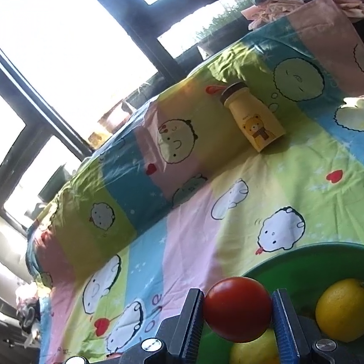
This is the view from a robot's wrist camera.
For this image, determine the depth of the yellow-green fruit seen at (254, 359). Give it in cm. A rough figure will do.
about 17 cm
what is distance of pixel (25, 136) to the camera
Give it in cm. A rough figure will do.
about 118 cm
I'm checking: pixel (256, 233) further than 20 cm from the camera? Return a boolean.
true
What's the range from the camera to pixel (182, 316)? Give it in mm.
about 91 mm
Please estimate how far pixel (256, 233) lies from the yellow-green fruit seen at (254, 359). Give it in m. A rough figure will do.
about 0.20 m
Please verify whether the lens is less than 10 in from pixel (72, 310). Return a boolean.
false
